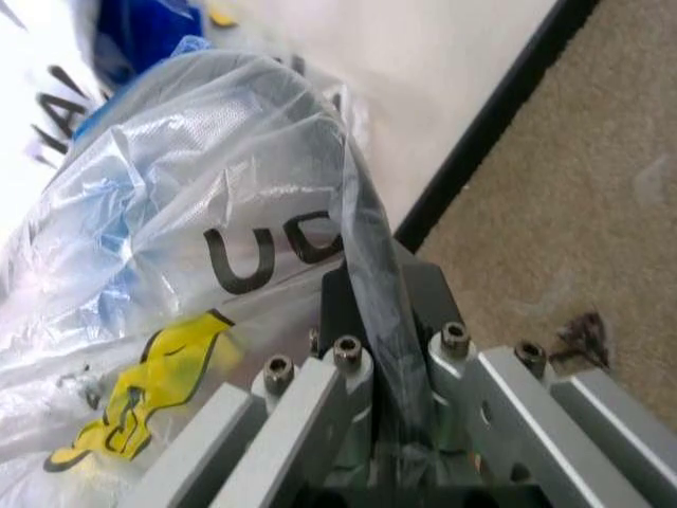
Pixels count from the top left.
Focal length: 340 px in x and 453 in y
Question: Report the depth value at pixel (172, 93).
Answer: The estimated depth of pixel (172, 93) from the camera is 12.3 cm.

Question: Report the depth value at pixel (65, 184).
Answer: The estimated depth of pixel (65, 184) from the camera is 13.2 cm.

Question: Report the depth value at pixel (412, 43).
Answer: The estimated depth of pixel (412, 43) from the camera is 40.0 cm.

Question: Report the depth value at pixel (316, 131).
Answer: The estimated depth of pixel (316, 131) from the camera is 11.1 cm.

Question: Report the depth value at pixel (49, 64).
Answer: The estimated depth of pixel (49, 64) from the camera is 26.9 cm.

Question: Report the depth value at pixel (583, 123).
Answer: The estimated depth of pixel (583, 123) from the camera is 40.7 cm.

